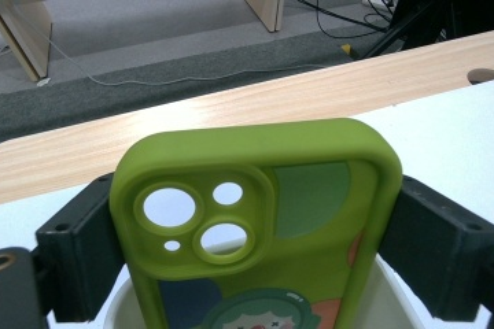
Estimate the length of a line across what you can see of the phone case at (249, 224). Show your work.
Physical size ≈ 6.6 cm
Opposite edges: (115, 224), (386, 224)
Apparent size = 386 - 115 = 271 px
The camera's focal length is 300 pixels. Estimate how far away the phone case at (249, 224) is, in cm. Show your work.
Distance = focal length * physical size / apparent size = 300 * 6.6 / 271 = 7.3 cm
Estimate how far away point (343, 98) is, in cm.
32.4
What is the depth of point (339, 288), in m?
0.089
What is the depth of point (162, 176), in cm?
6.3
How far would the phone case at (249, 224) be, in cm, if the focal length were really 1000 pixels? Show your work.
Distance = focal length * physical size / apparent size = 1000 * 6.6 / 271 = 24.4 cm
